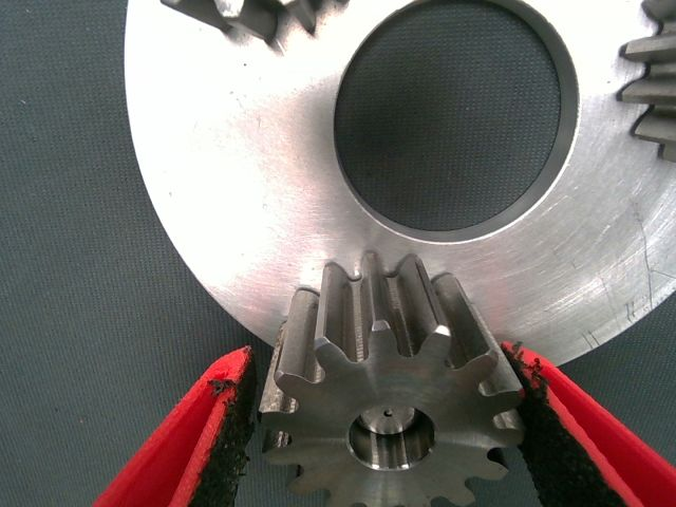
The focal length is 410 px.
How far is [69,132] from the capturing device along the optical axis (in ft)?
0.306

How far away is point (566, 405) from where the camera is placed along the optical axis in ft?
0.240

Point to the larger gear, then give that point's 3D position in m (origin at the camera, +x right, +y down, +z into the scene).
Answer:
(391,401), at (0.009, 0.028, 0.075)

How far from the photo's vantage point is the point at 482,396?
74 millimetres

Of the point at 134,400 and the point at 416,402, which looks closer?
the point at 416,402

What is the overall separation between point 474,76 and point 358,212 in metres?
0.038

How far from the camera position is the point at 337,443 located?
0.079m

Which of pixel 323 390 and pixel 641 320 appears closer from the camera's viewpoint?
pixel 323 390

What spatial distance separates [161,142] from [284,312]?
0.156 feet

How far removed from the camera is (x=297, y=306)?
0.091m

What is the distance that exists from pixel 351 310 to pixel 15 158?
3.45 inches

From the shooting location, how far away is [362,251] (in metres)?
0.094

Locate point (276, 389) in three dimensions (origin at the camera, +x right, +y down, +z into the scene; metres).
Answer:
(-0.013, 0.028, 0.079)

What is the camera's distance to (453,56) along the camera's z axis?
8.4 cm

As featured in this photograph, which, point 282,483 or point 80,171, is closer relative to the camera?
point 80,171

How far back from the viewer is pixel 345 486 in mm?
83

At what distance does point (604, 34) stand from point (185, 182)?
0.089 metres

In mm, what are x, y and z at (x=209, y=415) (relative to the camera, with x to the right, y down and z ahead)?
(-25, 31, 73)

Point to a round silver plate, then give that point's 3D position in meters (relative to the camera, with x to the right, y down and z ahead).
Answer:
(233, 190), at (-0.024, -0.013, 0.089)
